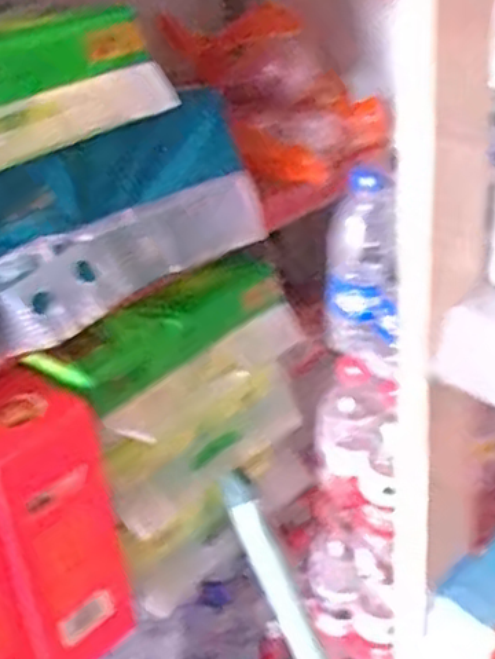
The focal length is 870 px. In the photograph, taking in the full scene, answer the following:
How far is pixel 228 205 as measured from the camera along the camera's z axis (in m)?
0.794

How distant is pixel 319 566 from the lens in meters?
1.117

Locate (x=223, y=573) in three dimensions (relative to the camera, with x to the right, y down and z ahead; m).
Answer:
(-0.031, 0.310, 1.188)

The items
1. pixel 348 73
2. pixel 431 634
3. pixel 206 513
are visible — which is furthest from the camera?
pixel 348 73

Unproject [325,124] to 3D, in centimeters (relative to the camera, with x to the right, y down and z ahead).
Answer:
(9.6, -25.2, 105.1)

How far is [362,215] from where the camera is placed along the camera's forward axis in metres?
0.859

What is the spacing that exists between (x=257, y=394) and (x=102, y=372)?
0.203m

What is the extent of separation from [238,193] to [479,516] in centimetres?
44.0

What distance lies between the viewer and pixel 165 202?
0.772 metres

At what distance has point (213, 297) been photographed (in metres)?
0.910

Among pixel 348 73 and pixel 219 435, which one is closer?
pixel 219 435

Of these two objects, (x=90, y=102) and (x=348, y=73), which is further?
(x=348, y=73)

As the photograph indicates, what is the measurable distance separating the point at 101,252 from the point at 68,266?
0.097 ft

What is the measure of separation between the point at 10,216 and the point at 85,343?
0.620 feet

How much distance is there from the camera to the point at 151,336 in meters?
0.857

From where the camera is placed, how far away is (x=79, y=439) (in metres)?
0.772

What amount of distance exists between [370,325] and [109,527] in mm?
323

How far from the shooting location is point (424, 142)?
0.622 metres

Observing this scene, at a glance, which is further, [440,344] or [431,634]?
[431,634]

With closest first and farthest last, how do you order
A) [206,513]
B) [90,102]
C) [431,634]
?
1. [90,102]
2. [431,634]
3. [206,513]

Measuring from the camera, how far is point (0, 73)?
0.622m

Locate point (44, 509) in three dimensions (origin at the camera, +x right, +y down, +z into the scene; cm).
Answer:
(-17.1, 14.9, 76.8)

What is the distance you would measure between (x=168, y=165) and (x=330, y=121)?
0.344m
